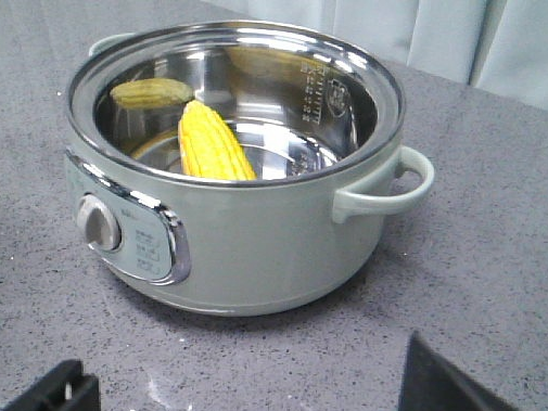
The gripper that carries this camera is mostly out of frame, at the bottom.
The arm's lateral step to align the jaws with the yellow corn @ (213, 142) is 2.3 cm to the left.
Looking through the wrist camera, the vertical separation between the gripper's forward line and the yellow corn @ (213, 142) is 0.3 cm up.
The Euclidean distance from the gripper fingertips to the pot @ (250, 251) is 21.7 cm.
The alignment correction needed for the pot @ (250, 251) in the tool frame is 0.4 cm to the right and 4.7 cm down.
